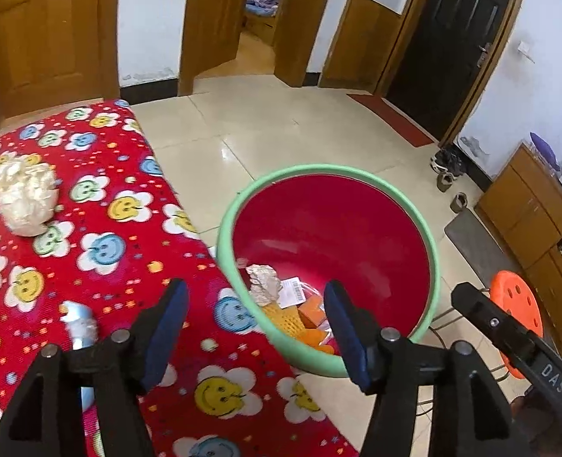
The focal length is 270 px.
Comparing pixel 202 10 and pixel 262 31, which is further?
pixel 262 31

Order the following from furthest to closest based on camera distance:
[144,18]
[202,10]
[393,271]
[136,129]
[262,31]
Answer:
[262,31] → [202,10] → [144,18] → [393,271] → [136,129]

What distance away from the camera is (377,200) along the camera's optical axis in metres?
0.329

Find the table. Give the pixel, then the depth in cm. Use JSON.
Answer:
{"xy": [142, 270], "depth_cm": 16.4}

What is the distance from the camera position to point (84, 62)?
95.8cm

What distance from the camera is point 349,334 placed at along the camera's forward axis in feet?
0.284

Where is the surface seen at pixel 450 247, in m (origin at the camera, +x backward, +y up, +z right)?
(-1.143, -0.106, 0.859)

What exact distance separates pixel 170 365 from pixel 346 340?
0.108 m

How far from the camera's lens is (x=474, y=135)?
1.637m

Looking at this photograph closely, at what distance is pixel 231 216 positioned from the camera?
9.67 inches

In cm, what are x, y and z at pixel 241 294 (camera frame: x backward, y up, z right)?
(-19.3, -5.0, -2.9)

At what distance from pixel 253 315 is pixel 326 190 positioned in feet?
0.685

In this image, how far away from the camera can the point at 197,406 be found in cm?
12.3

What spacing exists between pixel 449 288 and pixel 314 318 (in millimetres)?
901

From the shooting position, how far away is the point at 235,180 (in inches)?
41.54

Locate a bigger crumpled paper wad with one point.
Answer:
(26, 201)

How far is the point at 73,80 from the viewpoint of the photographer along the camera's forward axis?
1000mm

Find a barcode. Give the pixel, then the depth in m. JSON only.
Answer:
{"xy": [297, 292], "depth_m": 0.458}

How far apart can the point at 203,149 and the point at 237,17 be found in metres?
1.440

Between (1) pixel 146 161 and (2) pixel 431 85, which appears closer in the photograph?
(1) pixel 146 161
